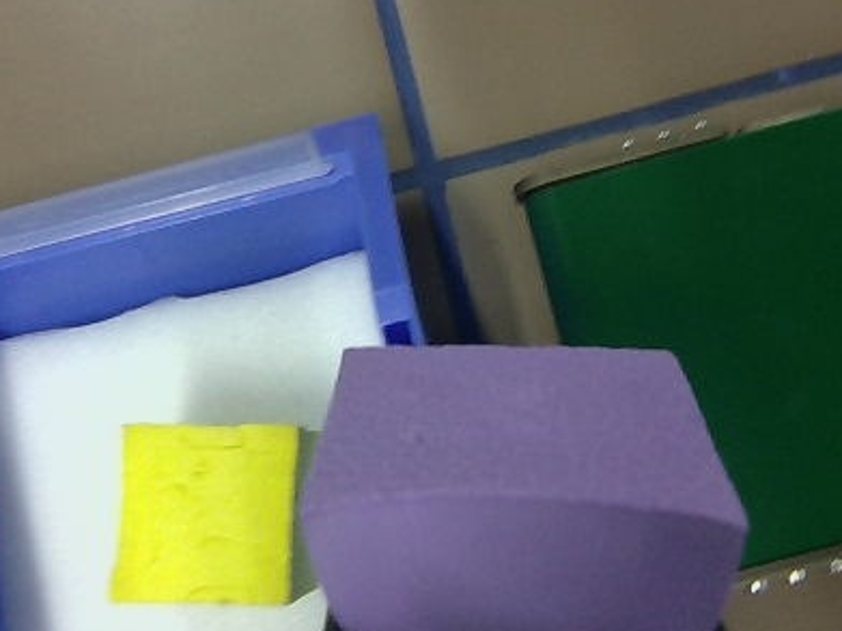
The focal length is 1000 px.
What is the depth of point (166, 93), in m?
0.430
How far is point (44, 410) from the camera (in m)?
0.376
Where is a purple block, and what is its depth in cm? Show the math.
Position in the image: (524, 520)
Edge pixels: (319, 573), (733, 573)
Size in pixels = 733 − 319 = 414 px
Actual size ≈ 5.4 cm
Depth = focal length × actual size ÷ size in pixels = 1000 × 5.4 ÷ 414 = 13.0 cm
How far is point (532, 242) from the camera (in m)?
0.410
